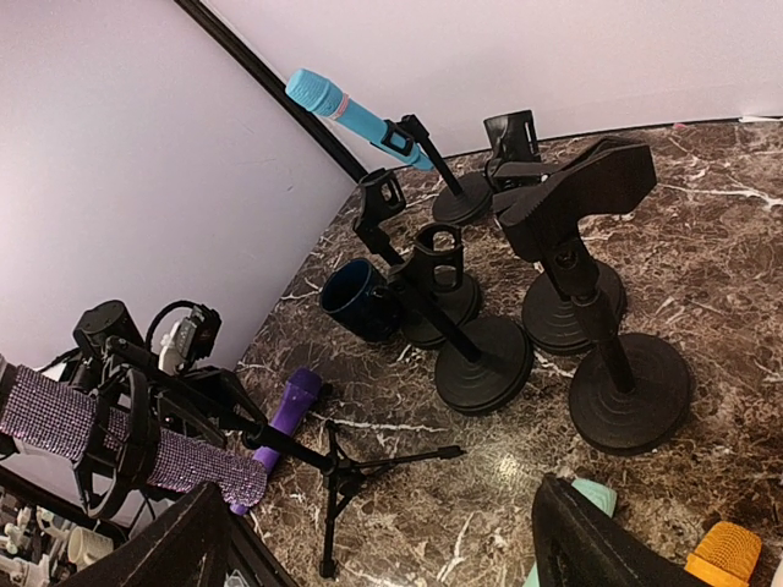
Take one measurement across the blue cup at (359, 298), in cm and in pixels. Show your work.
Actual size ≈ 11.6 cm
Edges: (334, 273), (393, 332)
Size in the image = sqrt((393 - 334)^2 + (332 - 273)^2) = 83 px
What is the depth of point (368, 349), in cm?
57.6
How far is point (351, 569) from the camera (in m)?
0.370
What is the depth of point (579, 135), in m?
0.579
